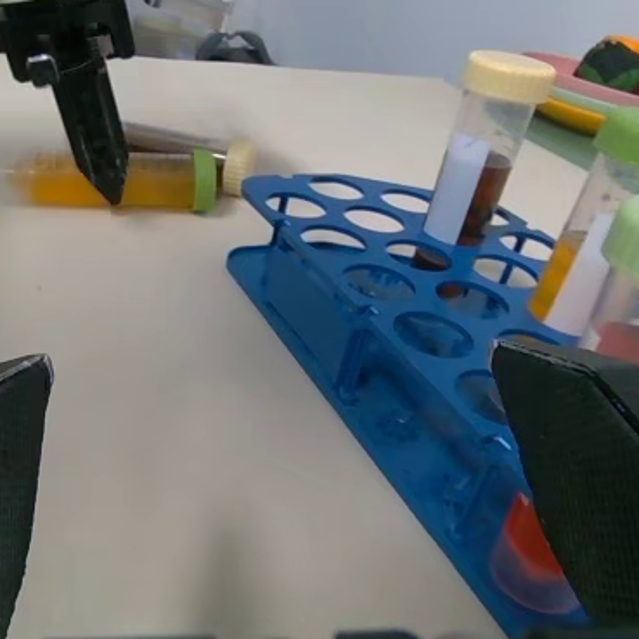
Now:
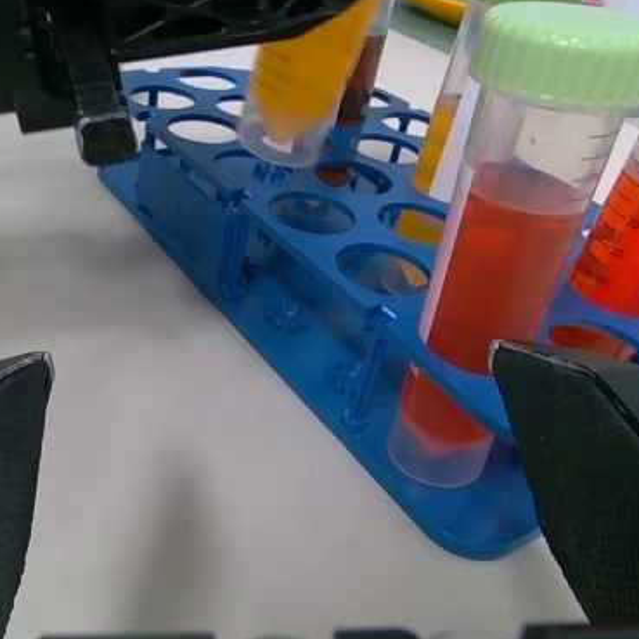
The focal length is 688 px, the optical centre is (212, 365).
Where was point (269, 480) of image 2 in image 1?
[374, 582]
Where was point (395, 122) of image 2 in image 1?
[512, 240]
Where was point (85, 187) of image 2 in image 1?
[213, 278]
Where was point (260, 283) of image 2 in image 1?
[374, 388]
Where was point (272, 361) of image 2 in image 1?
[381, 465]
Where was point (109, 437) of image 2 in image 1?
[230, 523]
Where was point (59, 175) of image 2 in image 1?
[191, 262]
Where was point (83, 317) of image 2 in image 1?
[209, 404]
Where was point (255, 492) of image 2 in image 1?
[361, 592]
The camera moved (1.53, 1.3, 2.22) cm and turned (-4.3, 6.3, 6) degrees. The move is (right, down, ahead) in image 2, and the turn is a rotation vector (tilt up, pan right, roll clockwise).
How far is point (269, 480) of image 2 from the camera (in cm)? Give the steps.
Match in image 1: (374, 582)
Lens distortion: small
Without the rotation = (374, 582) rotated by (4.3, -6.3, -6) degrees = (312, 509)
Shift in x = 312 - 269 = 43 px
Pixels from centre = 312 - 212 = 100 px
Depth = (focal length * move right - pixels from centre * move ahead) / shift = (688 * 1.53 - 100 * 2.22) / 43 = (1052.64 - 222) / 43 = 830.64 / 43 = 19.3 cm
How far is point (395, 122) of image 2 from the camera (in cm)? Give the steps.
Match in image 1: (512, 240)
Lens distortion: small
Without the rotation = (512, 240) rotated by (4.3, -6.3, -6) degrees = (414, 166)
Shift in y = 166 - 122 = 44 px
Pixels from centre = 166 - 365 = -199 px
Depth = (focal length * move down - pixels from centre * move ahead) / shift = (688 * 1.3 - (-199) * 2.22) / 44 = (894.4 - (-441.78)) / 44 = 1336.18 / 44 = 30.4 cm
